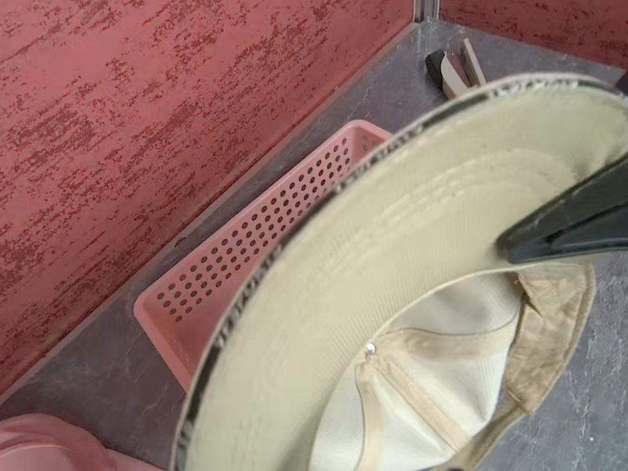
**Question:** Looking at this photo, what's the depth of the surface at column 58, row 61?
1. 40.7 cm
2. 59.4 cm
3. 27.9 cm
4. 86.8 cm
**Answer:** 1

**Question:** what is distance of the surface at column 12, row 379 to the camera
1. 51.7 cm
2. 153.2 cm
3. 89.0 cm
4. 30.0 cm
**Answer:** 1

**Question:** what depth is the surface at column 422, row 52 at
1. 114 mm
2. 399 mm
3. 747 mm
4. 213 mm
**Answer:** 3

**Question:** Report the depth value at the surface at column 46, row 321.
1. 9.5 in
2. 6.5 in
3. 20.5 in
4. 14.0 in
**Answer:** 3

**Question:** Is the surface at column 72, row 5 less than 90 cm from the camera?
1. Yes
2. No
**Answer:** 1

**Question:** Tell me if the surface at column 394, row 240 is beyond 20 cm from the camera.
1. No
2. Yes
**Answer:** 1

